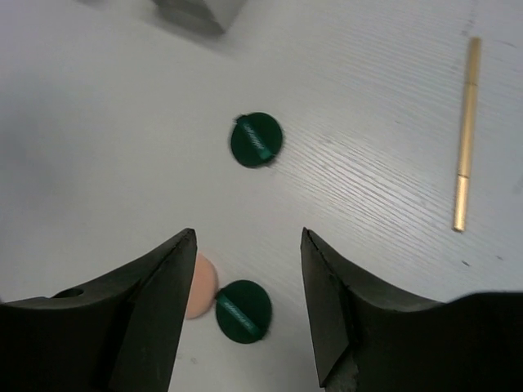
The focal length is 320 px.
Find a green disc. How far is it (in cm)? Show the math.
Position in the image: (243, 310)
Edges: (244, 280), (244, 343)
Size in pixels = 343 − 280 = 63 px
Physical size ≈ 5.1 cm
Distance = focal length × physical size / size in pixels = 320 × 5.1 / 63 = 25.9 cm
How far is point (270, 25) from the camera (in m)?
0.315
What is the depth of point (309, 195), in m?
0.275
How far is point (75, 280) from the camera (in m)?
0.339
